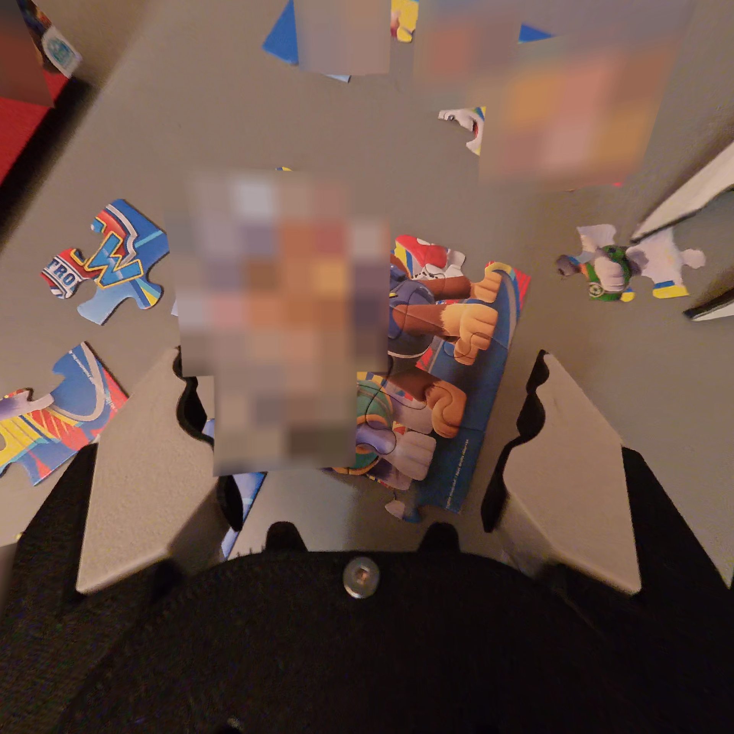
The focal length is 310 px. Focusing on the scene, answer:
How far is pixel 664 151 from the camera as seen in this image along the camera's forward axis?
0.188m

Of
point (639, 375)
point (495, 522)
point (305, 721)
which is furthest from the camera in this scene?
point (639, 375)

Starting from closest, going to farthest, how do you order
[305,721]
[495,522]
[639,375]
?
1. [305,721]
2. [495,522]
3. [639,375]

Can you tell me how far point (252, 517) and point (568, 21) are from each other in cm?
35.4

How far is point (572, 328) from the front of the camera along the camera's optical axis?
0.555ft

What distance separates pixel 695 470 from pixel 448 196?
0.197 meters

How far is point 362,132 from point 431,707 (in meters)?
0.232

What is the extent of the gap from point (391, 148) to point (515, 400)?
161 millimetres

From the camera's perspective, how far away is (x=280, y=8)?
19.3 cm

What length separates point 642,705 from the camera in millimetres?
39

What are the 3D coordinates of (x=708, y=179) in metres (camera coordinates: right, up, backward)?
(0.165, 0.090, -0.148)

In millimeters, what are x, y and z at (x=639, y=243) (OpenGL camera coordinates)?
(158, 71, -178)

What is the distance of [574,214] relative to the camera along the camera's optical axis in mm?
179

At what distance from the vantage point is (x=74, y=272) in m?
0.163

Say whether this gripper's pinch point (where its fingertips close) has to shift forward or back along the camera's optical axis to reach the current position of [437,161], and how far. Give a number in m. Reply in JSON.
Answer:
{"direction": "forward", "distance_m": 0.029}

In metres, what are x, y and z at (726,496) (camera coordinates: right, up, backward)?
(0.185, -0.066, -0.158)

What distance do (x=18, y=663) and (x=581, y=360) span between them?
21.1cm

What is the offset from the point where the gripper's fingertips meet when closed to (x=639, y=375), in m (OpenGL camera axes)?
(0.147, -0.019, -0.014)

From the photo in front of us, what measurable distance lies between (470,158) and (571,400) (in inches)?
6.33

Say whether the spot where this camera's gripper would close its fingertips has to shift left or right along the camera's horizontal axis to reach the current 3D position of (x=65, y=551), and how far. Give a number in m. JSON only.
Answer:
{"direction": "left", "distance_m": 0.055}

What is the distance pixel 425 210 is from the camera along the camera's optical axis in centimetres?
17.7

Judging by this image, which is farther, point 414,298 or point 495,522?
point 414,298

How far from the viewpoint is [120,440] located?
0.260 feet

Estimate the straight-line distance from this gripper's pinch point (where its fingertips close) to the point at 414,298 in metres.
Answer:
0.038

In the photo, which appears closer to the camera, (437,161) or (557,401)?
(557,401)

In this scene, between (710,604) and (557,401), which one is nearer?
(710,604)

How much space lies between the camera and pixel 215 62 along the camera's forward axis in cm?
18.6
